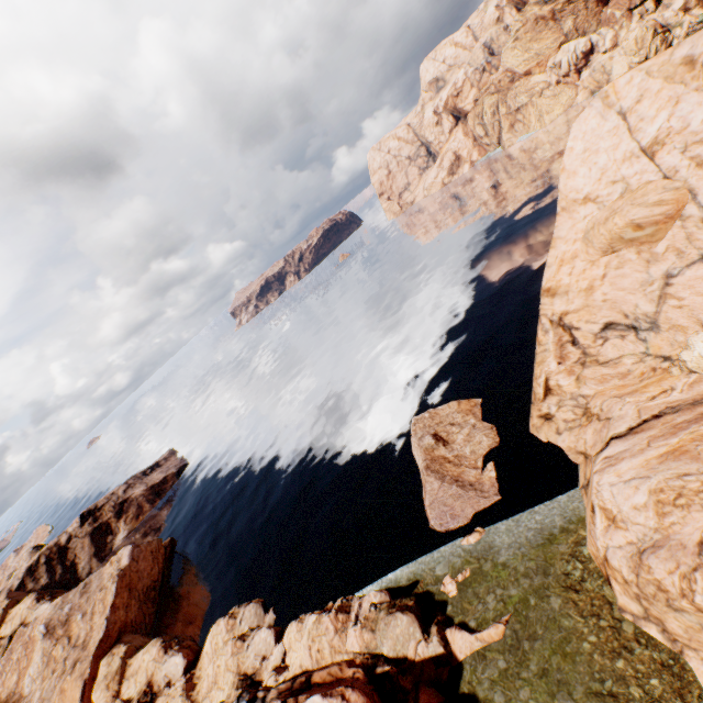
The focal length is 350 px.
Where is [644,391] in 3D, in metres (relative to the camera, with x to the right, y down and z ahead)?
(18.57, 2.54, 22.30)

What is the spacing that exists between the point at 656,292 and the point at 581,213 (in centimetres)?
768

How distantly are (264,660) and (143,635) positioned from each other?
24.4m

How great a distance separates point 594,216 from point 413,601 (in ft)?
97.8

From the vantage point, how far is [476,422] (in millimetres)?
35312

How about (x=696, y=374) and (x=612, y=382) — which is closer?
(x=696, y=374)

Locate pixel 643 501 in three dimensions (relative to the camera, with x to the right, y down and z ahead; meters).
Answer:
(13.72, 7.05, 16.53)

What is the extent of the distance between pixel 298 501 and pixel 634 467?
37093 millimetres

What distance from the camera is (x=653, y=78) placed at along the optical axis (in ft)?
66.0

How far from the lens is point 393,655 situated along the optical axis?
71.1 ft

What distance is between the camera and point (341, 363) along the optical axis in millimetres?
70312

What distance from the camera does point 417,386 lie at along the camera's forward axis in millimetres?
47156

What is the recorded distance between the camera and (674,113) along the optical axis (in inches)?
760

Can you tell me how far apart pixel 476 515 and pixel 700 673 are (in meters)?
15.1

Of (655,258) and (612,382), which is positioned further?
(612,382)

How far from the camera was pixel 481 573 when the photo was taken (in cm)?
2361

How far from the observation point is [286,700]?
19.4 meters

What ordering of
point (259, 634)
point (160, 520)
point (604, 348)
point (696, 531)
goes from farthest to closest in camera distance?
point (160, 520)
point (259, 634)
point (604, 348)
point (696, 531)

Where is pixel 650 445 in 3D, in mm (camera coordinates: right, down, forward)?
(15727, 4935, 18469)

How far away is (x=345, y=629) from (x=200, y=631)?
2550 cm

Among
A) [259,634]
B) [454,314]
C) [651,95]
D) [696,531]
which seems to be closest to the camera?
[696,531]

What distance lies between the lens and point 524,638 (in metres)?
18.6

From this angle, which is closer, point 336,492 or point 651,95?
point 651,95
